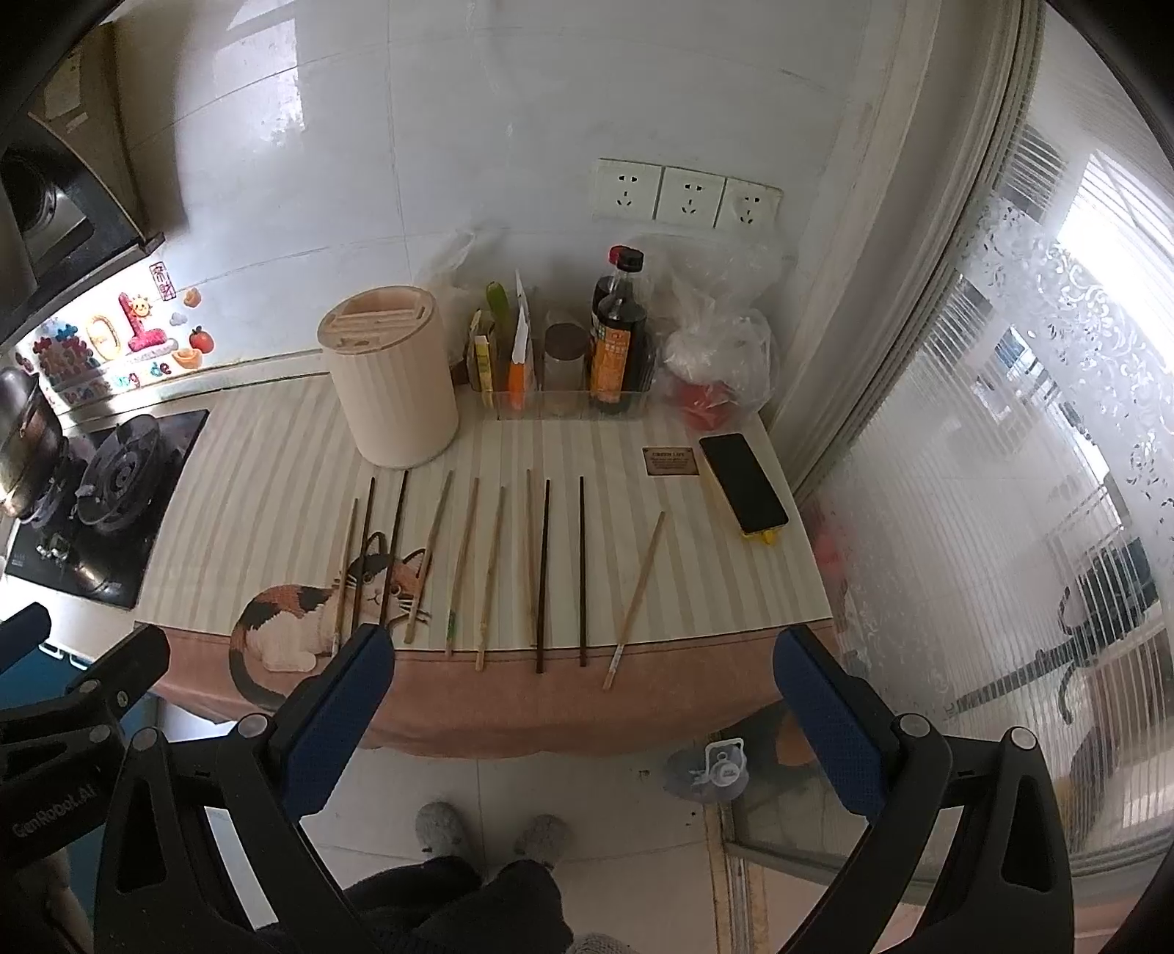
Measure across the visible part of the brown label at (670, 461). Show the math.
Physical size ~ 7.3 cm
Edges: (645, 461), (695, 461)
Size in pixels = 695 - 645 = 50 px
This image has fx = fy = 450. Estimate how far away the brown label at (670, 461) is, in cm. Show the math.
Distance = focal length * physical size / size in pixels = 450 * 7.3 / 50 = 65.7 cm
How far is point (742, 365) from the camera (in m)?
0.542
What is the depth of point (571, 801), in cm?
96.4
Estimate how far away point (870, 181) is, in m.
0.374
